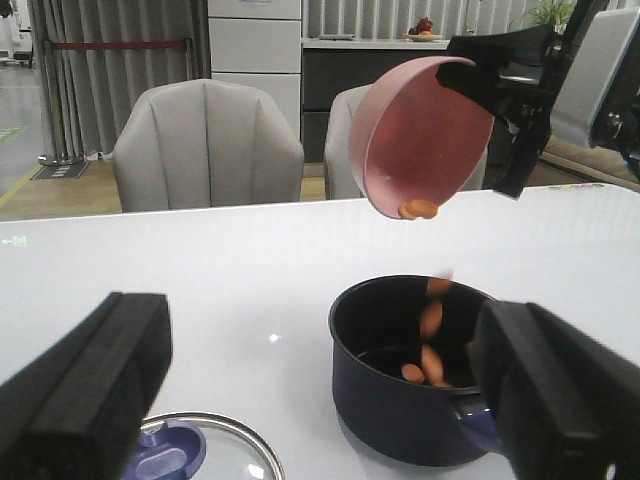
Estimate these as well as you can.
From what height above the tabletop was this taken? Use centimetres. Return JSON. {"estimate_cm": 33.2}
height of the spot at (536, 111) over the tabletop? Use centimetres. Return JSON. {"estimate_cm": 27.7}
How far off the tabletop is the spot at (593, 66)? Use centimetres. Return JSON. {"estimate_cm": 31.2}
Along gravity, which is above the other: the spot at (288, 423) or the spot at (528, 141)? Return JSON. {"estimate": "spot at (528, 141)"}
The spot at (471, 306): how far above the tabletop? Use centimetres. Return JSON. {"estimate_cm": 8.0}
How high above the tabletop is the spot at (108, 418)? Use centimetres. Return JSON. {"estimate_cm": 27.3}
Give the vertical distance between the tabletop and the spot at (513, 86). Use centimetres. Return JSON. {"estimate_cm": 29.1}
